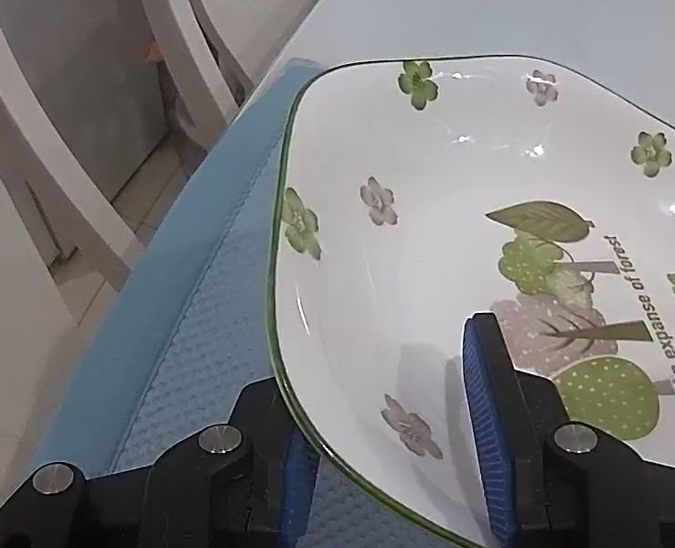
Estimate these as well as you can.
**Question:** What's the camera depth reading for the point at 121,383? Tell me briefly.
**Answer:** 25.0 cm from the camera.

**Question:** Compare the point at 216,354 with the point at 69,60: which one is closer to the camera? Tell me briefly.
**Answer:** Pretty sure it's the point at 216,354.

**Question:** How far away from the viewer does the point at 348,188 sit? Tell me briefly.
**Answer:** Maybe 14.7 cm.

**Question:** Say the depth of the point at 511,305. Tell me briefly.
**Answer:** Depth: 14.9 cm.

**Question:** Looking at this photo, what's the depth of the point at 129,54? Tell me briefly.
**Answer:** It's about 109.4 cm away.

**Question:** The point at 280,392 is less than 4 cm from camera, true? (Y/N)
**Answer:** N

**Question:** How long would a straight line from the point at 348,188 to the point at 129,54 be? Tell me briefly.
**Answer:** It's about 114.2 cm.

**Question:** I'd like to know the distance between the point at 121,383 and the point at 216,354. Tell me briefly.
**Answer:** It comes to 4.9 cm.

